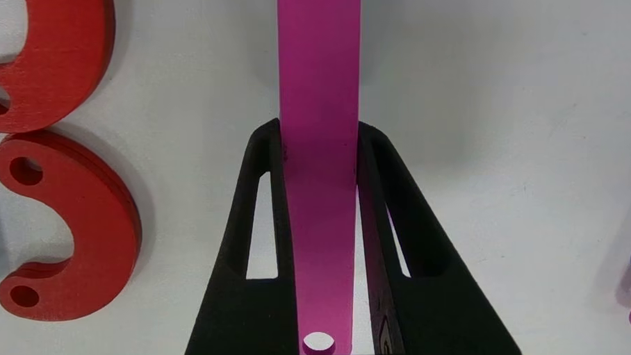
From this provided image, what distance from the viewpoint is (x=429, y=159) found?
14.4 centimetres

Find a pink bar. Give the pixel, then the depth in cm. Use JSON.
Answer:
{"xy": [319, 47], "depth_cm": 10.5}

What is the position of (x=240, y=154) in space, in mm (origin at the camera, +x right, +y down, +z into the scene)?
(-24, -7, 139)

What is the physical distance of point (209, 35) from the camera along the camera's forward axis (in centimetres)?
12.2

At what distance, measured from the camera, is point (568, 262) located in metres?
0.166

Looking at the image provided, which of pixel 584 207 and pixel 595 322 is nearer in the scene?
pixel 584 207

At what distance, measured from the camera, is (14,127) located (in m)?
0.123

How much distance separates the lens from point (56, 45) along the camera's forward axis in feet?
0.372

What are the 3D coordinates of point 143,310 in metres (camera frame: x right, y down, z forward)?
(-0.064, 0.050, 0.166)

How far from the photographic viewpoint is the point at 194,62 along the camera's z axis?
12.6cm

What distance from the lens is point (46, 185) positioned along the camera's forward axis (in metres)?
0.131

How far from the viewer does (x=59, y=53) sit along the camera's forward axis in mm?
114

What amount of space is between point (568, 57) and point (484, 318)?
3.68 inches

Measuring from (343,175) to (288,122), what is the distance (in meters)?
0.020

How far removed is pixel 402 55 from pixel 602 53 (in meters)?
0.058

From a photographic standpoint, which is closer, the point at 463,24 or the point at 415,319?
the point at 415,319

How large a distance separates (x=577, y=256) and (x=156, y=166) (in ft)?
0.489

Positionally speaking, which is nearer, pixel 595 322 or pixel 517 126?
pixel 517 126
